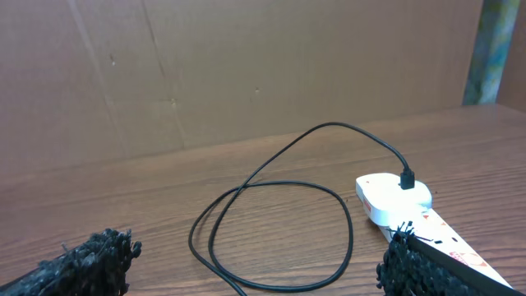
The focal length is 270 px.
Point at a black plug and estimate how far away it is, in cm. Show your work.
Position in the image: (408, 175)
Endpoints: (407, 168), (407, 188)
Apparent size = 188 − 168 = 20 px
Real size ≈ 2.4 cm
Distance = focal length × real size ÷ apparent size = 270 × 2.4 ÷ 20 = 32.4 cm
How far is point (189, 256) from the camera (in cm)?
35.4
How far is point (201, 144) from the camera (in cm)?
64.8
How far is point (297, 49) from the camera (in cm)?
55.6
